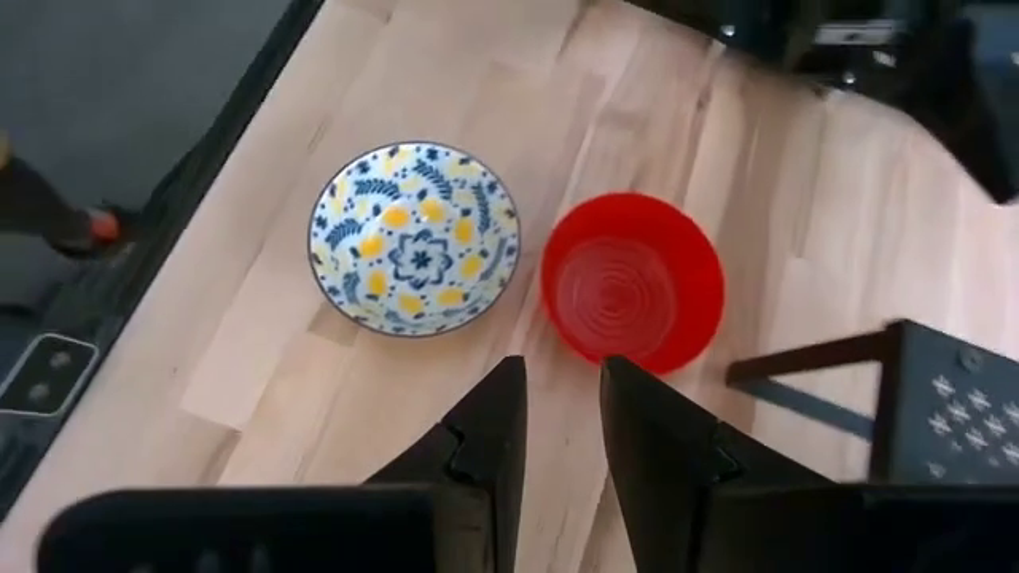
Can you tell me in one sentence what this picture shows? A black robotic gripper points toward a patterned bowl and a plain red round container on a light wooden table.
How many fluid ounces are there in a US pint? There are 16 US fluid ounces in a US pint.
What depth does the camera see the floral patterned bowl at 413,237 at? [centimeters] 34.6 centimetres.
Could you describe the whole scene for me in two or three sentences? A light wooden tabletop holds a white bowl decorated with blue and yellow designs, with a red round container beside it. The two dark fingers of a gripper reach in from the bottom of the view. Dark equipment sits around the edges, including a metal-looking piece with star-shaped marks on the right.
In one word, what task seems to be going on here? Grasping
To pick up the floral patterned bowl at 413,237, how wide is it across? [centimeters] 12.0 centimetres.
